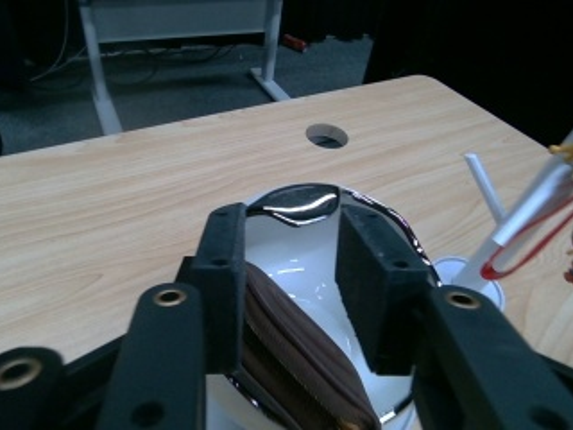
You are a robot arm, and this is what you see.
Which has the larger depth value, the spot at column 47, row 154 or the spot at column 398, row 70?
spot at column 398, row 70
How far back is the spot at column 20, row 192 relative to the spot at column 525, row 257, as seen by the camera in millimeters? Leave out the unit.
89
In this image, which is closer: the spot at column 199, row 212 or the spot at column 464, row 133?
spot at column 199, row 212
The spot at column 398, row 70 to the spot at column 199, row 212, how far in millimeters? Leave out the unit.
1035
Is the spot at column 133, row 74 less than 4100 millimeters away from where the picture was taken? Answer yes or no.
Yes
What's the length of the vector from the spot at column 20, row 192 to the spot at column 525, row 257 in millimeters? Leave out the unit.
383
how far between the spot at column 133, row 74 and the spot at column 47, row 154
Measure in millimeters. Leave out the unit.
1682
